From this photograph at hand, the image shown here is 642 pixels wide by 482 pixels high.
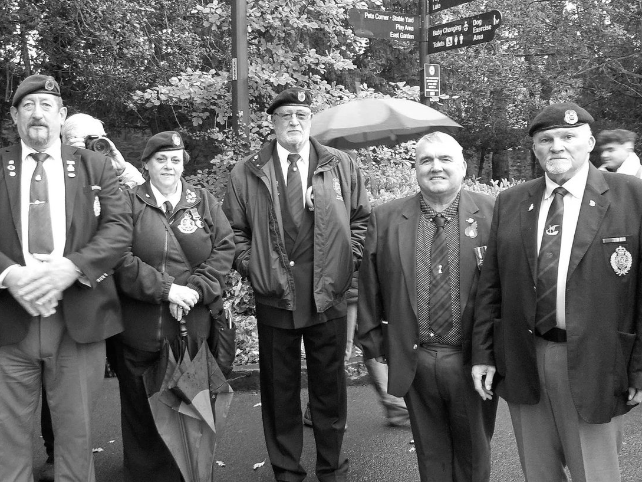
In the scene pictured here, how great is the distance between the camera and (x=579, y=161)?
279 cm

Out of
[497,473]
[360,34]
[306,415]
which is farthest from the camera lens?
[360,34]

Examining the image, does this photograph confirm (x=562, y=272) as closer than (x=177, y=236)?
Yes

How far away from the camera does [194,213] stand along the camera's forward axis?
3.69 m

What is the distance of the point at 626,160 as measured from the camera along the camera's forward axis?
5492 millimetres

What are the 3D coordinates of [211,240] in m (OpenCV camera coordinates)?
(-0.60, 0.00, 3.74)

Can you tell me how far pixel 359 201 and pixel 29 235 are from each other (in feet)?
6.06

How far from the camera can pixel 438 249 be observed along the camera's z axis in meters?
3.24

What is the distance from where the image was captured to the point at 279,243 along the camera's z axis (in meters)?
3.79

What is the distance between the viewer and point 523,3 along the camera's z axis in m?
14.6

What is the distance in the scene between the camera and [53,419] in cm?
332

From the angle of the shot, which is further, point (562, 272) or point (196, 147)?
point (196, 147)

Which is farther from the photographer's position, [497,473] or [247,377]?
[247,377]

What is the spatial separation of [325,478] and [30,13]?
8.70 m

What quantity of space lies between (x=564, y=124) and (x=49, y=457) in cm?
348

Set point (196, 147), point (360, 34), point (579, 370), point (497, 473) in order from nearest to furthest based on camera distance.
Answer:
point (579, 370)
point (497, 473)
point (360, 34)
point (196, 147)

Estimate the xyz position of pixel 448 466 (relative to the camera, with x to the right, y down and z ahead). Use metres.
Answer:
(0.62, 1.10, 3.28)

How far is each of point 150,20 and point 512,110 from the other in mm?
9953

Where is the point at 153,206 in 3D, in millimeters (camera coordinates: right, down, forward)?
(-900, -187, 3632)

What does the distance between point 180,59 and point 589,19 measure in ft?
26.7

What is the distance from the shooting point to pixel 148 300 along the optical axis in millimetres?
3488

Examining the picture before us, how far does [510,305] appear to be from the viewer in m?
2.90

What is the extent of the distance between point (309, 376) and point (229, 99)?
5706 mm
